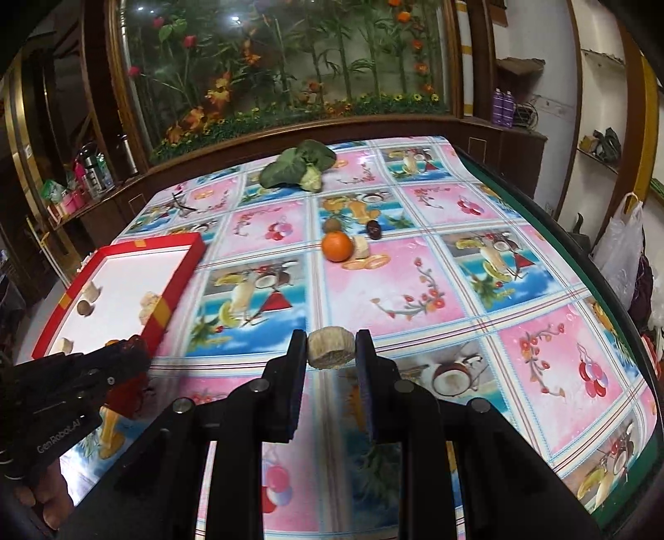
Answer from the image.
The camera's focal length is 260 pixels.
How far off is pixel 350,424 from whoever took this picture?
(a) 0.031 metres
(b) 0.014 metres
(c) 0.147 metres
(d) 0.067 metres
c
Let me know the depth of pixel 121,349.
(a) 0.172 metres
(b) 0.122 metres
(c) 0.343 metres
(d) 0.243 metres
b
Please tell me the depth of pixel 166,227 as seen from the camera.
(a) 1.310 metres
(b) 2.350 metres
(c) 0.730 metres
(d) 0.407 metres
d
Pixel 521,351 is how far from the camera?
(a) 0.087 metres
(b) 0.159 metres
b
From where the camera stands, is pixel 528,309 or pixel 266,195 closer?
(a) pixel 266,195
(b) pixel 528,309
b
